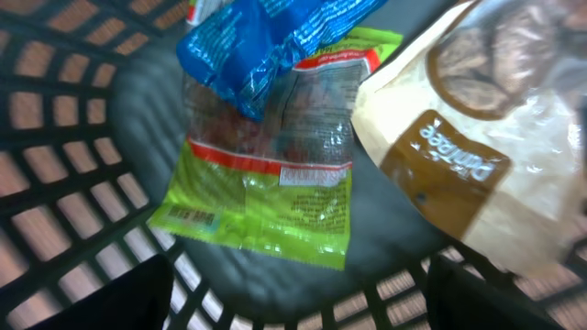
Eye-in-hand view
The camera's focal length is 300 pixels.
Which way is the beige bag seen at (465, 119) from the fingertips, left or right, and how far? Measure in mm. Positive means right.
+106

Find how much the beige bag is above or below the end effector axis, per the wrist camera. Measure in mm. Count up as positive.
+17

Approach-axis distance from fingertips to the green packet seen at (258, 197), please. Measure in mm.
93

What is the separation between the fingertips and the barcode seen at (194, 215)? Measure in mm.
142

If the hand keeps moving straight where it points, how far until the fingertips are level with the beige bag? Measure in mm.
106

Which way to the green packet from the tool tip, left or right?
left

